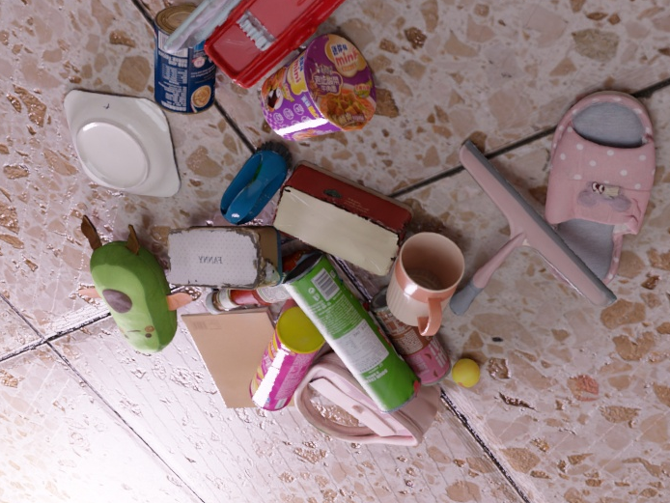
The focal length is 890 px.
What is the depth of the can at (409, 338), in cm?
122.7
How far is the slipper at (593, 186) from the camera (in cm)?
99.9
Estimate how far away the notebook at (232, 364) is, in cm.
140.8
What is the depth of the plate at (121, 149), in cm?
122.3
